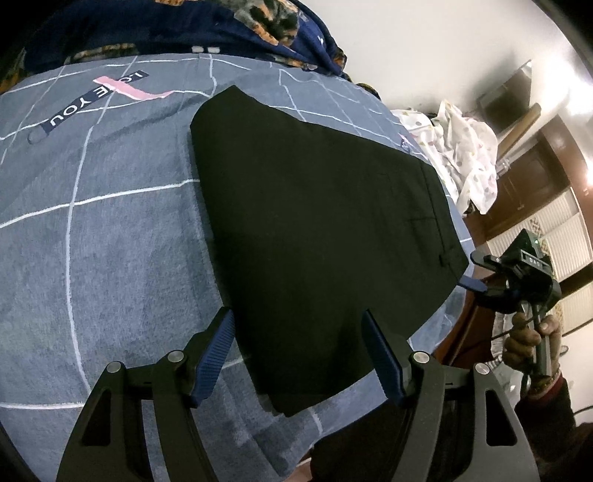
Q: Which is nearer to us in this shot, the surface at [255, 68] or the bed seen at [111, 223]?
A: The bed seen at [111, 223]
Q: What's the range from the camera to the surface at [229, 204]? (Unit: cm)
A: ~13.3 cm
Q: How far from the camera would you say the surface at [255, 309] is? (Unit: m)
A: ~0.121 m
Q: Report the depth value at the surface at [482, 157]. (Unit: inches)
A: ~29.6 in
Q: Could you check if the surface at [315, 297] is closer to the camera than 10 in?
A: Yes
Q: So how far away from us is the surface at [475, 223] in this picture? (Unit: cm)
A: ~198.9 cm
